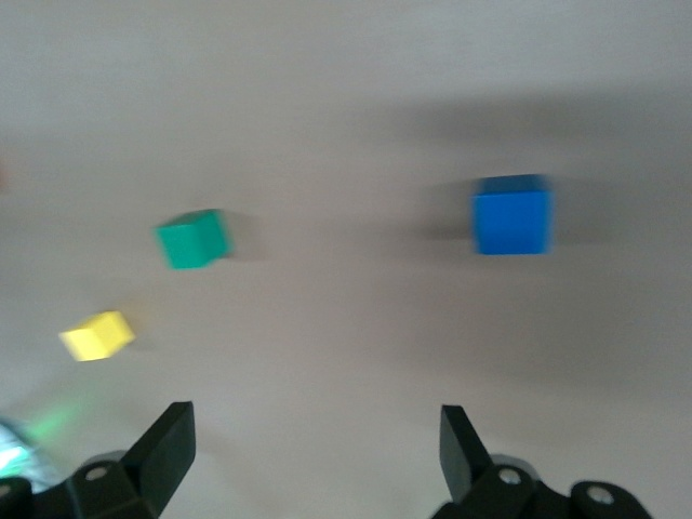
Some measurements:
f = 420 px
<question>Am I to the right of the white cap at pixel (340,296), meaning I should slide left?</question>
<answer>The camera can't see the white cap from here.</answer>
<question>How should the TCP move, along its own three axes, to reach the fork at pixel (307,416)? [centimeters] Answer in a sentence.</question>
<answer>No fork in view, so I can't say.</answer>
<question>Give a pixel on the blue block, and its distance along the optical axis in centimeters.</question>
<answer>(510,214), 30.7cm</answer>
